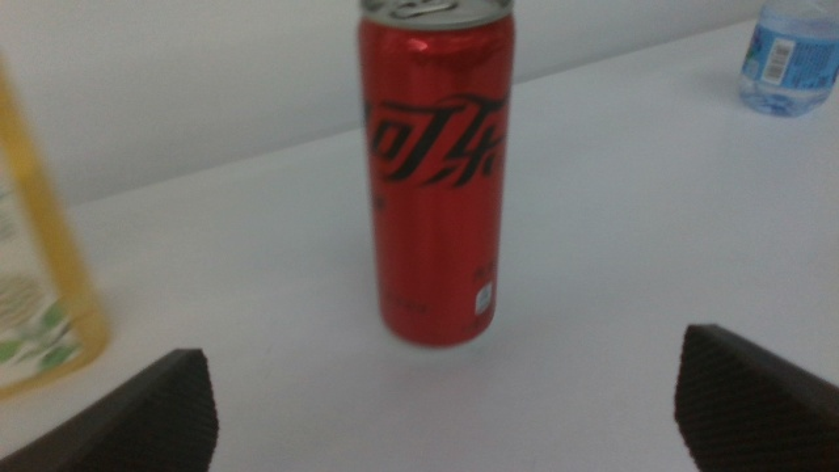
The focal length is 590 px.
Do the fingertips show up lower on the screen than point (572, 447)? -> No
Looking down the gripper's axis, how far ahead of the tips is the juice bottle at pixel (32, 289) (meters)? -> Approximately 0.120 m
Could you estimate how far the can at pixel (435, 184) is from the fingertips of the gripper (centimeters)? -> Approximately 10.9 cm
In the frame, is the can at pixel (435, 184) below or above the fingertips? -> Above
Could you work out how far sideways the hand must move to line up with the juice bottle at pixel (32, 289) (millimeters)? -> Left by 162 mm
